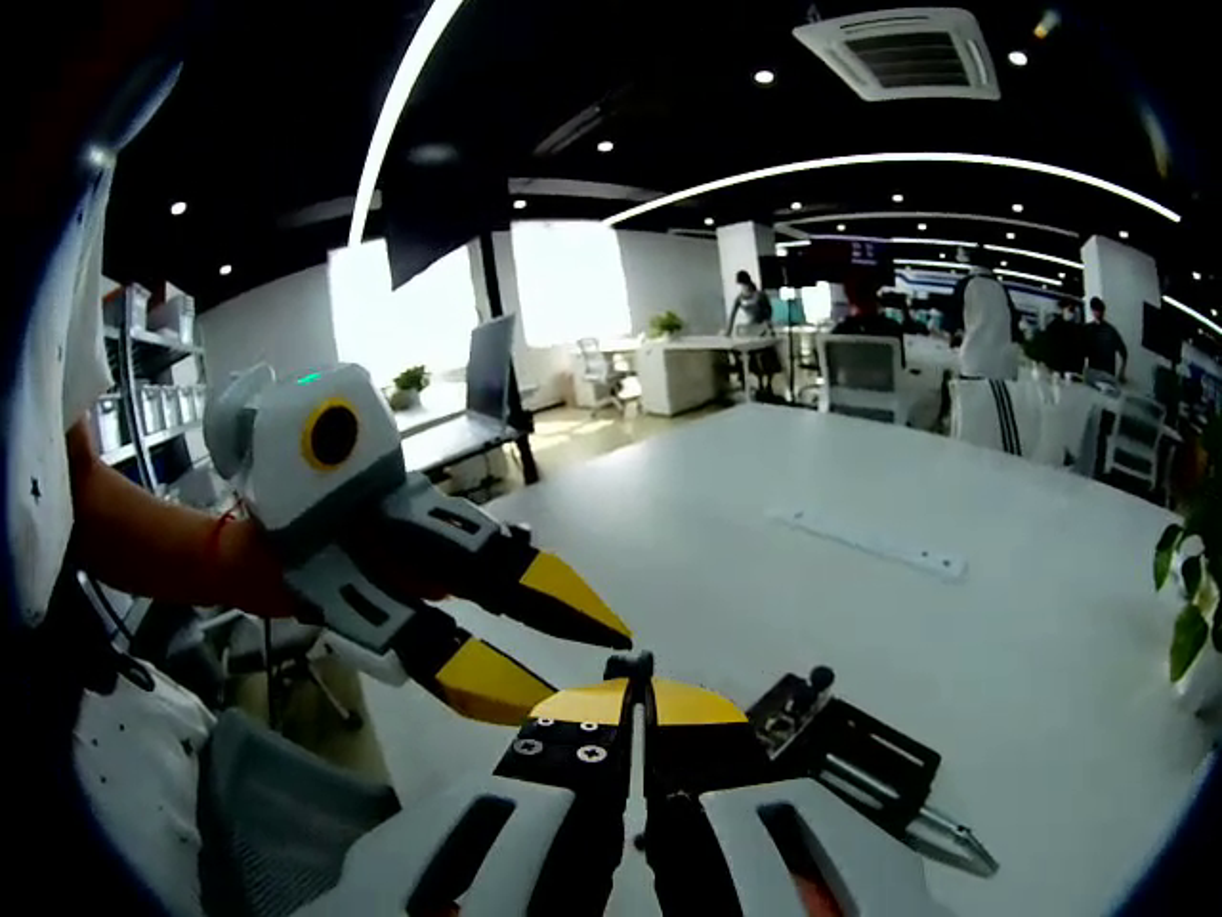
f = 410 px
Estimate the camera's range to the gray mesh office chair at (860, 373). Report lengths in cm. Somewhere near 181.1 cm.
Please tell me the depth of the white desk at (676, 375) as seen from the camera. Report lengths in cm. Around 410.1 cm.
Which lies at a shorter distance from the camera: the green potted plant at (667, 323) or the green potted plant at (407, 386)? That would be the green potted plant at (407, 386).
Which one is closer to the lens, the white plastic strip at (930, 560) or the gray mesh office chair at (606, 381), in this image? The white plastic strip is closer.
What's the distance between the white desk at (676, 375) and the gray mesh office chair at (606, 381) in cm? Around 84.8 cm, point to point.
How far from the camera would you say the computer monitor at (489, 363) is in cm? Approximately 88.4 cm.
